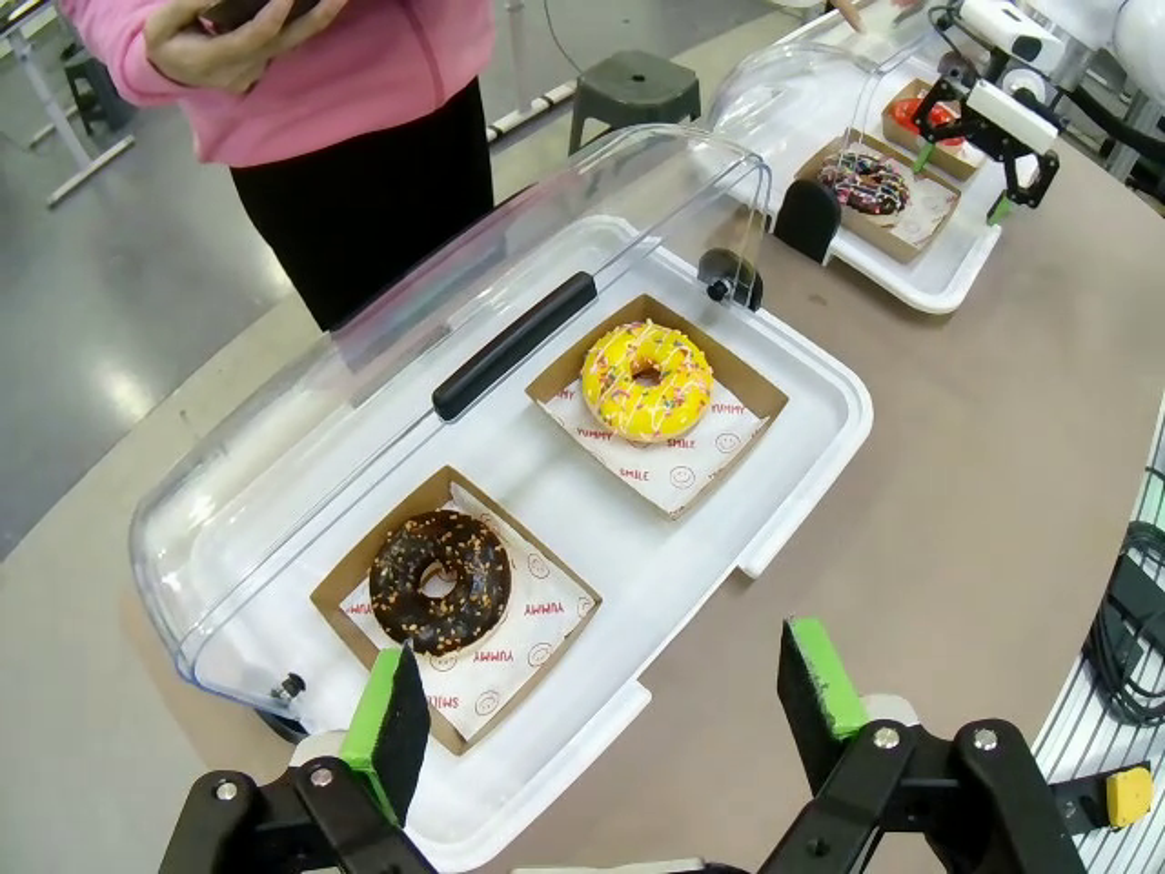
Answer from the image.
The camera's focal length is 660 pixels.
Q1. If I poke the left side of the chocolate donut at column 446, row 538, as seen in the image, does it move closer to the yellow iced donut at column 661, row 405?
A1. Yes.

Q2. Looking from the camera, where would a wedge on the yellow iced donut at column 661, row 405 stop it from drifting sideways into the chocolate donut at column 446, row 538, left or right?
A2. Left.

